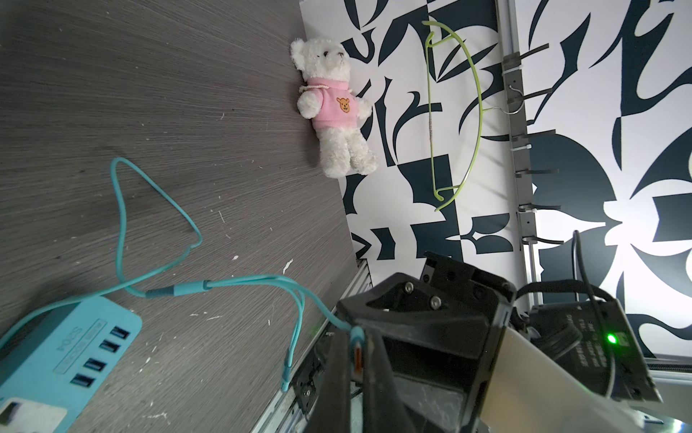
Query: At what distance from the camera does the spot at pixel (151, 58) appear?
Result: 27.2 cm.
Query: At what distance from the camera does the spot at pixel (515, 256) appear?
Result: 61.8 cm.
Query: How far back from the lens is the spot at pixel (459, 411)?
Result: 12.4 cm.
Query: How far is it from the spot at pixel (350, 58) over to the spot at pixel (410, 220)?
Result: 45.0 cm.
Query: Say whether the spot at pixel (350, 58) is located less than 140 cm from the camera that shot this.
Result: Yes.
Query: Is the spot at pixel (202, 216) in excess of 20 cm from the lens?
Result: Yes.
